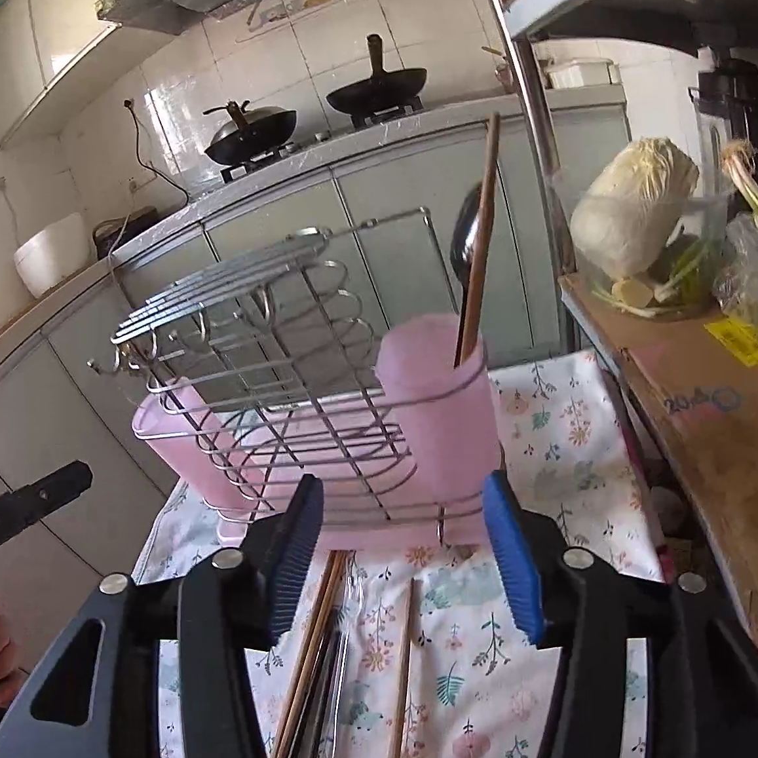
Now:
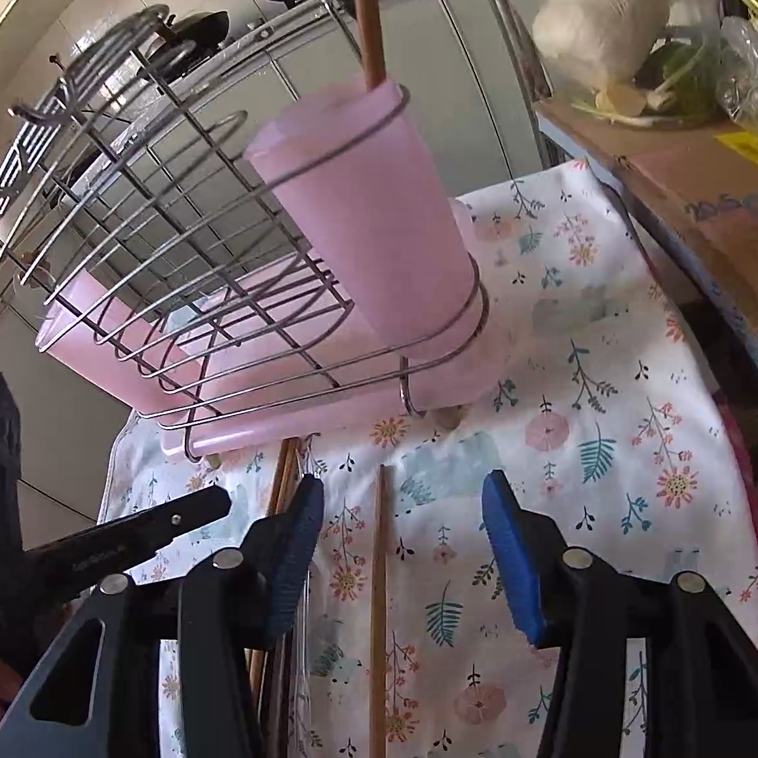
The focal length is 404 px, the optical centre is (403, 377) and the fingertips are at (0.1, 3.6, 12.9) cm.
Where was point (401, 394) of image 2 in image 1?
[438, 531]
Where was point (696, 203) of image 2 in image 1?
[673, 397]
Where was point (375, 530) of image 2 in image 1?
[404, 622]
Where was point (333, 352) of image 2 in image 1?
[387, 488]
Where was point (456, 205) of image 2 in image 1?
[490, 384]
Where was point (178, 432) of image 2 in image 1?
[238, 524]
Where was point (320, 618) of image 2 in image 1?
[351, 683]
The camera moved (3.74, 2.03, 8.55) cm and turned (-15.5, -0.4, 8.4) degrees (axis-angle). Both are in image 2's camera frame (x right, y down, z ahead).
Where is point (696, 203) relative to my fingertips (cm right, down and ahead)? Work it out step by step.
Same point in image 1: (673, 397)
Lens distortion: too large to triangulate
Depth by eye ≈ 20.0 cm
Right of the camera ≈ 19.8 cm
Down from the camera ≈ -11.8 cm
Offset = (right, down, depth) - fingertips = (19.8, -11.8, 20.0) - (0.1, 3.6, 12.9) = (19.7, -15.4, 7.1) cm
If I closed now, would that point be between the fingertips? no
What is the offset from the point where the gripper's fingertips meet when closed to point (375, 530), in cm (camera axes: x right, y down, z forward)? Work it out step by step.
Same point in image 1: (404, 622)
Lens distortion: too large to triangulate
Depth by eye ≈ 20.0 cm
Right of the camera ≈ -1.5 cm
Down from the camera ≈ 7.9 cm
Offset = (right, down, depth) - fingertips = (-1.5, 7.9, 20.0) - (0.1, 3.6, 12.9) = (-1.6, 4.3, 7.1) cm
If I closed now, would that point be between the fingertips? no
